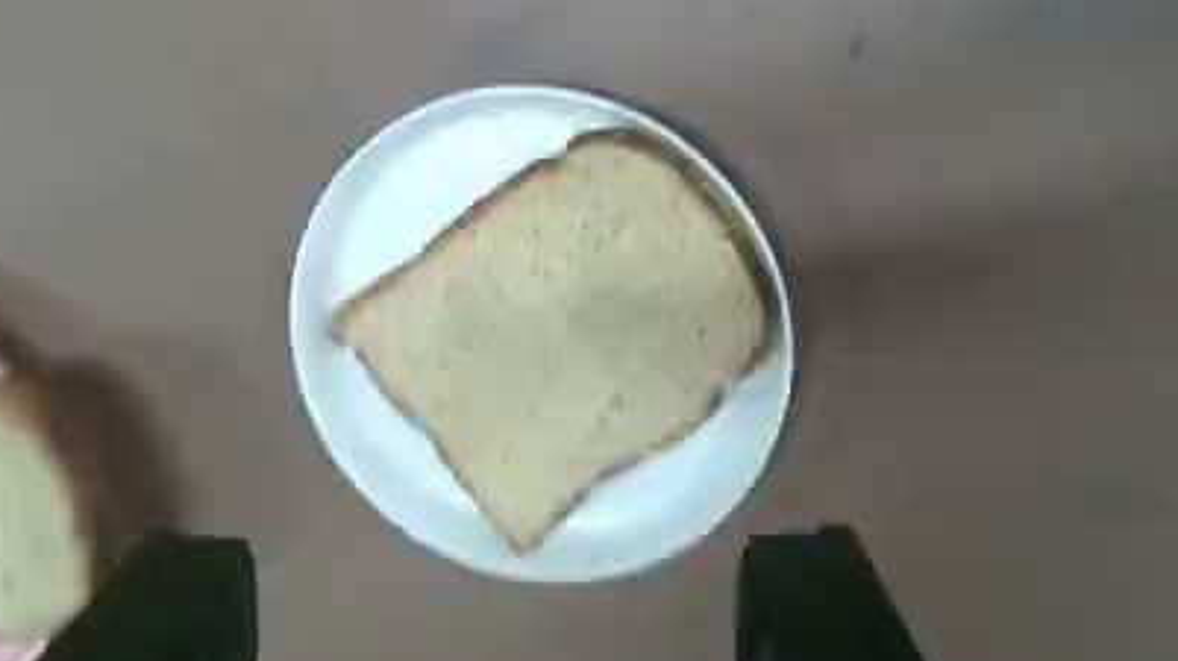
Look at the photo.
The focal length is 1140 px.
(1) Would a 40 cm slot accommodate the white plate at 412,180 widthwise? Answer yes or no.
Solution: yes
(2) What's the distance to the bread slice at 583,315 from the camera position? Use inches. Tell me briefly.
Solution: The bread slice at 583,315 sits 15.5 in from the camera.
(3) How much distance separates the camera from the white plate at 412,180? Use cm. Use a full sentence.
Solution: The white plate at 412,180 is at a depth of 41.6 cm.
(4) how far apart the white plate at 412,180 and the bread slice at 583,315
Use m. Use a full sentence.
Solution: The 3D distance between the white plate at 412,180 and the bread slice at 583,315 comes to 0.081 m.
